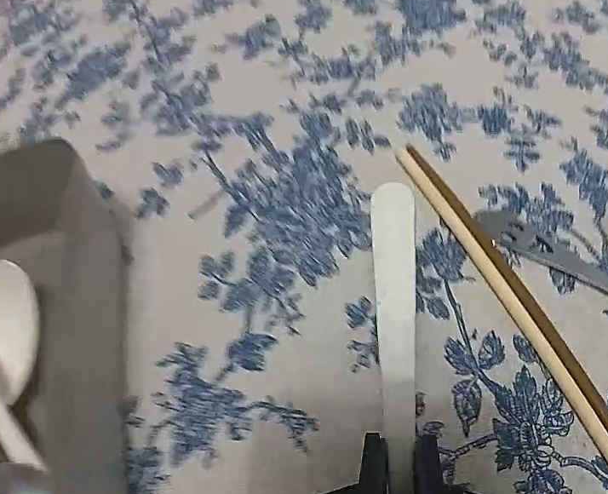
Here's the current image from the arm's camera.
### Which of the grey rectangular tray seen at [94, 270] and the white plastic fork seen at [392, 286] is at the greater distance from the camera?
The grey rectangular tray

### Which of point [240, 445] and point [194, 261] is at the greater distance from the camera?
Point [194, 261]

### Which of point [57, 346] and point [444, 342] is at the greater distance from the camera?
Point [444, 342]

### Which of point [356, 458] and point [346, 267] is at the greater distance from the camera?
Point [346, 267]

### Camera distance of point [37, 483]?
~151 millimetres

